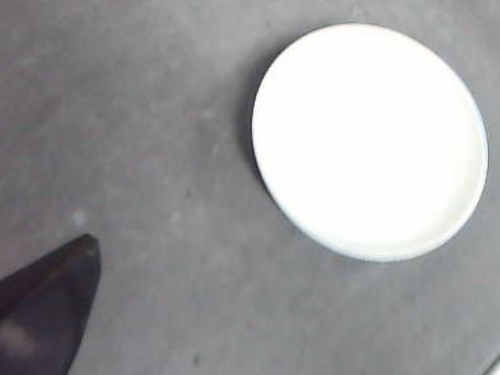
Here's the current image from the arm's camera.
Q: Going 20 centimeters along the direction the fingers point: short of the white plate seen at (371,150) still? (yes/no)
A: yes
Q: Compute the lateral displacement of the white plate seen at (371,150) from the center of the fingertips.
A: 1.4 inches right
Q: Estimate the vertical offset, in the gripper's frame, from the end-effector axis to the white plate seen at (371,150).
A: 6.0 inches down
